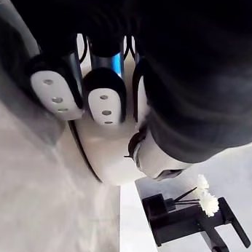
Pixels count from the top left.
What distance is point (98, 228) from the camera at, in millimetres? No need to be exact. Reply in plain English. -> I'd say 158 mm.
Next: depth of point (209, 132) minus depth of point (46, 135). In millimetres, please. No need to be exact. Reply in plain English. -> About -46 mm.
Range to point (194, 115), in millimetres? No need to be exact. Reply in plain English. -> Point (194, 115) sits about 64 mm away.
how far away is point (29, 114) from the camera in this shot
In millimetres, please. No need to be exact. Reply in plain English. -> It's 101 mm away.
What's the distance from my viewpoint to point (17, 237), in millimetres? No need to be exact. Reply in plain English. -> 81 mm or so.
